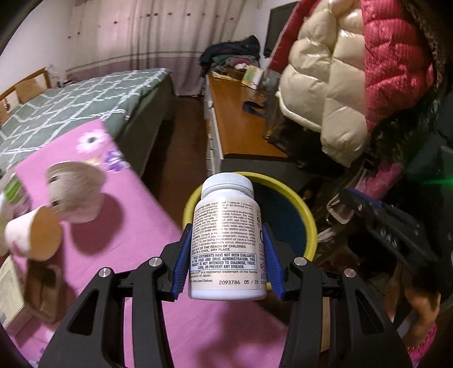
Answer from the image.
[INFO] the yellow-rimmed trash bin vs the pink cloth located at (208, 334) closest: The pink cloth.
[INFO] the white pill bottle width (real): 4.0 cm.
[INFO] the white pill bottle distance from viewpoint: 8.3 cm.
